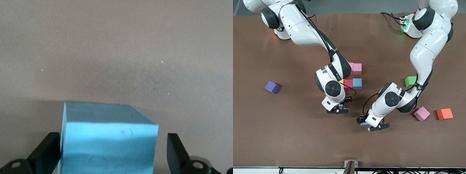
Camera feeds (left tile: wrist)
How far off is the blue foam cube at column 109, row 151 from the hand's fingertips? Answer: Roughly 3.9 cm
